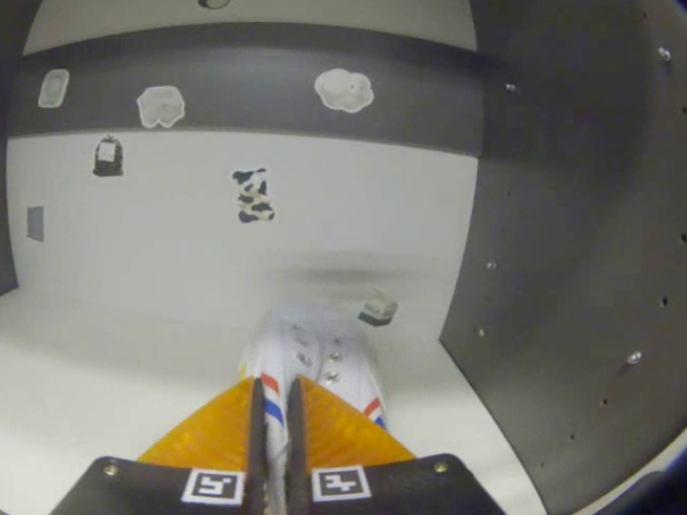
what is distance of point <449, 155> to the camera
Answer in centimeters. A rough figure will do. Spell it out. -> twenty-eight centimetres
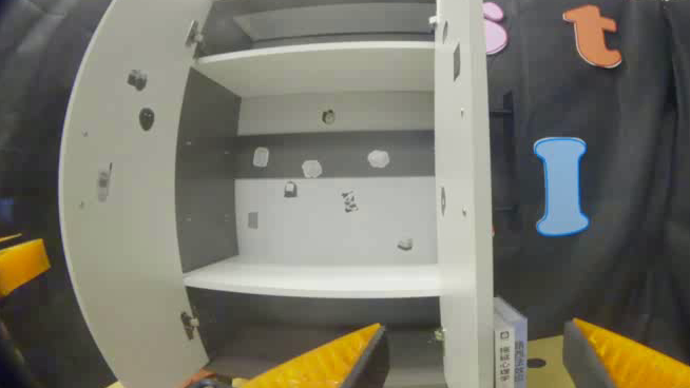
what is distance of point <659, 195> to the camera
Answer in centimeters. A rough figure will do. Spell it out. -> sixty-six centimetres
